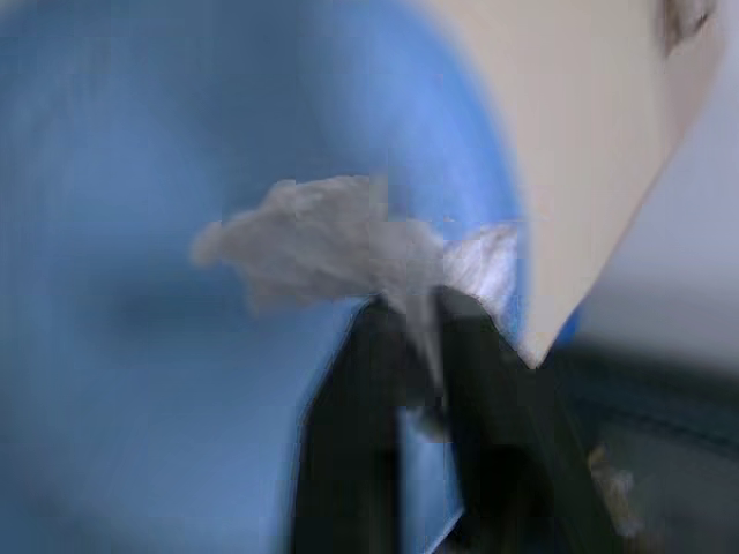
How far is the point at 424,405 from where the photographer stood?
0.278 feet

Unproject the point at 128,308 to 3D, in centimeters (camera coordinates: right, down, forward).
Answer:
(-5.3, 0.7, 10.4)

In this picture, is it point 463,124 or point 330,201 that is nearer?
point 330,201

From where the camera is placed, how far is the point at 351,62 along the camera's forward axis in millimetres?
145

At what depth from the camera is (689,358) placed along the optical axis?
86.9 cm

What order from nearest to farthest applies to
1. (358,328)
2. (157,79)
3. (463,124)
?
1. (358,328)
2. (157,79)
3. (463,124)

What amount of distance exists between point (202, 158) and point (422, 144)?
3.34 inches

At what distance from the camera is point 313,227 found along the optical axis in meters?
0.098

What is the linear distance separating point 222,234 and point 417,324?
5.5cm

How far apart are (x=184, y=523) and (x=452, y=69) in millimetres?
172

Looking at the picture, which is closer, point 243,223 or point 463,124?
point 243,223

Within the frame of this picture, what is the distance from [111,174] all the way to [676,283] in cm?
95.9

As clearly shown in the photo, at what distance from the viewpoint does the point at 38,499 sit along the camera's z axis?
93 millimetres

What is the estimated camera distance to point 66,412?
97mm

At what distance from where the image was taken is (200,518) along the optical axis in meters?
0.113

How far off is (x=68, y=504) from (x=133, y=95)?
9.1 centimetres

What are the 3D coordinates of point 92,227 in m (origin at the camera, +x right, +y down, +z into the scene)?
(-0.059, -0.011, 0.100)

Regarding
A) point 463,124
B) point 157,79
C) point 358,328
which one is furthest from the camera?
point 463,124

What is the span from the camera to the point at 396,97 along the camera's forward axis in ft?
0.517

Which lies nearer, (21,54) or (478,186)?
(21,54)

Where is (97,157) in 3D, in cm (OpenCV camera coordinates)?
(-5.8, -2.6, 10.0)

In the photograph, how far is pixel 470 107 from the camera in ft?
0.602
